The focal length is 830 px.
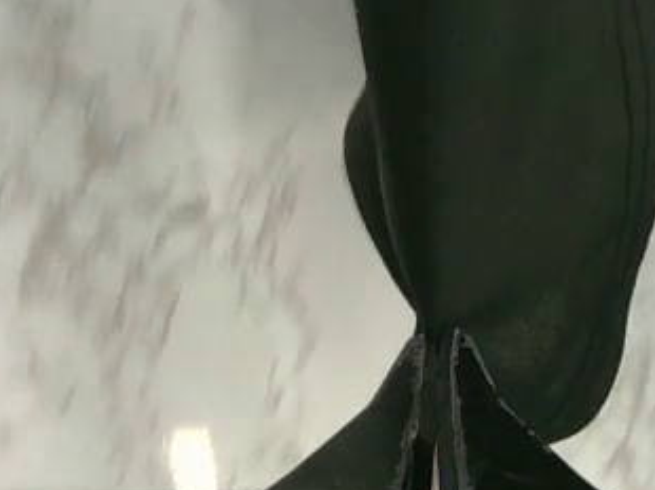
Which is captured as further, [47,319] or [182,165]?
[182,165]

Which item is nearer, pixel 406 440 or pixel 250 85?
pixel 406 440

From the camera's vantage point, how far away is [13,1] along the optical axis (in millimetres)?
403

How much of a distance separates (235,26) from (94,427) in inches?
8.45

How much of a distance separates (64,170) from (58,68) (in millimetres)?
49

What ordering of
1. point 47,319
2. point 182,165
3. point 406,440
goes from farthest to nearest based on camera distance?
point 182,165
point 47,319
point 406,440

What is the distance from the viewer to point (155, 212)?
415 mm

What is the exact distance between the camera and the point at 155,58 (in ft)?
1.402

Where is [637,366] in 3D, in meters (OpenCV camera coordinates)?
(0.208, 0.082, 0.535)

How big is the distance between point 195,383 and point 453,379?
0.995 ft

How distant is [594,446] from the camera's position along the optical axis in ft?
1.666

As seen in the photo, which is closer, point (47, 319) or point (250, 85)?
point (47, 319)

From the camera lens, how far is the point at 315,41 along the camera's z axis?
469 millimetres

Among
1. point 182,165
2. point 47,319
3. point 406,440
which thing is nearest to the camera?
point 406,440

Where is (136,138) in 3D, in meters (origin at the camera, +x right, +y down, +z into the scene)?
(-0.091, -0.052, 0.417)

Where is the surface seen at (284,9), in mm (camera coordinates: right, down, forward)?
(-23, -130, 464)

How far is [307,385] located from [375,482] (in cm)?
35.2

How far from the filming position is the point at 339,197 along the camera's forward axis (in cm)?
45.9

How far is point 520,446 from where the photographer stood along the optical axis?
9.2 cm

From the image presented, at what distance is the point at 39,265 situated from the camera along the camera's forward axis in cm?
38.9

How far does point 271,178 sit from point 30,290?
12.9 cm

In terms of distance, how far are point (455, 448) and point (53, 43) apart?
0.365 metres

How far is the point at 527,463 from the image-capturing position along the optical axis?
0.286 feet
